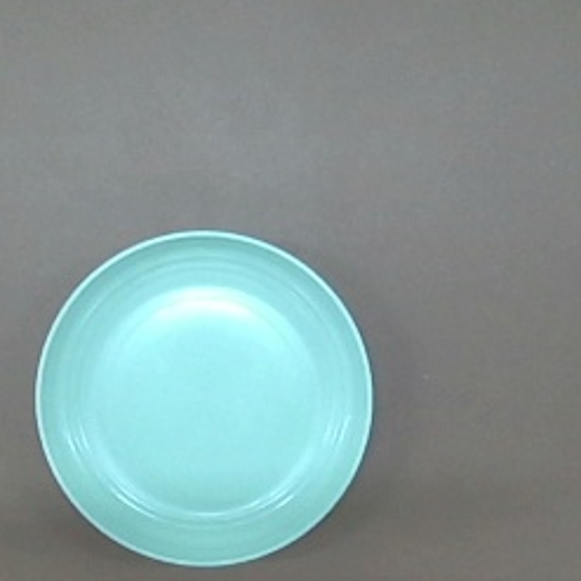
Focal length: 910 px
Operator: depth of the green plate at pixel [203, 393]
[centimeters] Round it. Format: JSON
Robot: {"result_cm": 55}
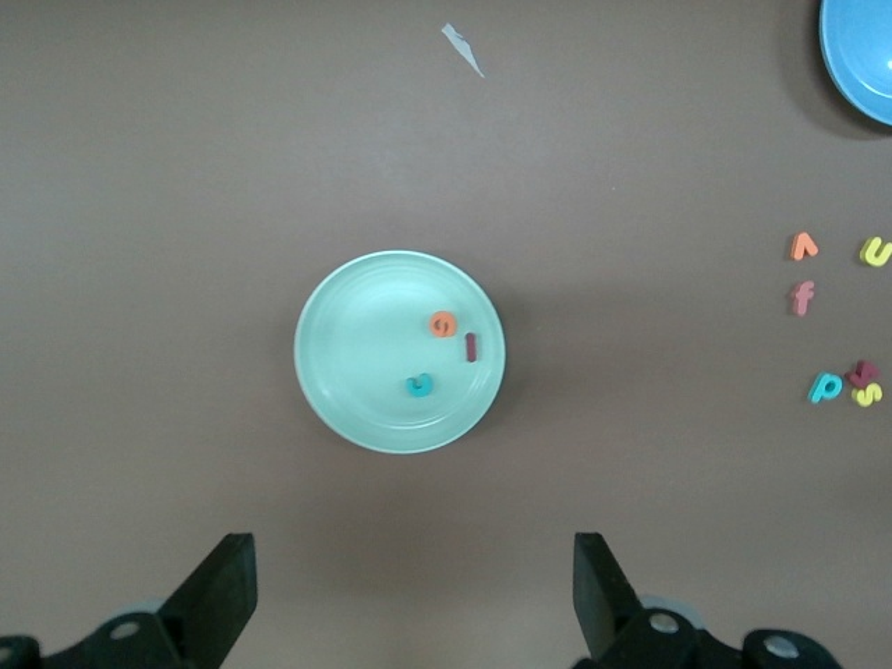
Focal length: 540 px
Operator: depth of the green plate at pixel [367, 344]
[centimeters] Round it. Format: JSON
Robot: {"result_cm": 53}
